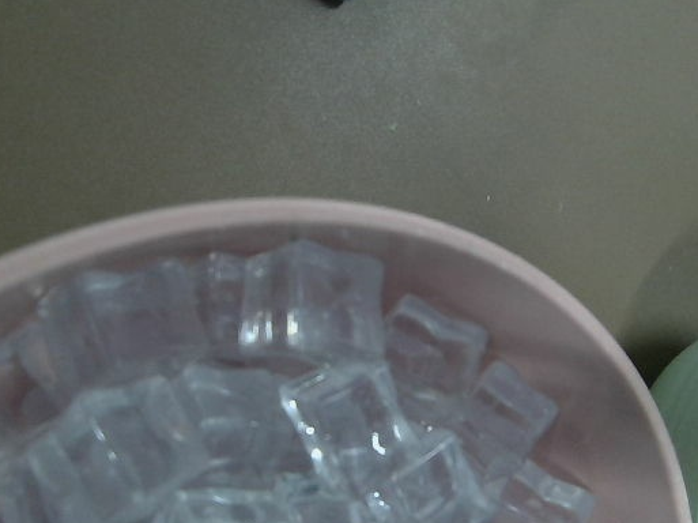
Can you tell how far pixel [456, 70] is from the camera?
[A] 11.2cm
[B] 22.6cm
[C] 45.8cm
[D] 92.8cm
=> B
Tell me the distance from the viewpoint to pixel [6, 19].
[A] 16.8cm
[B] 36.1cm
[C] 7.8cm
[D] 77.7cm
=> A
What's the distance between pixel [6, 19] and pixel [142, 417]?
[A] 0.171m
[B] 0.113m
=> B
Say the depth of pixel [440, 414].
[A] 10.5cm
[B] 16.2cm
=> B
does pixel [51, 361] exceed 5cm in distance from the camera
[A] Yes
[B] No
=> A
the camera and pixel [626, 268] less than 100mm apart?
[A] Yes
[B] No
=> B
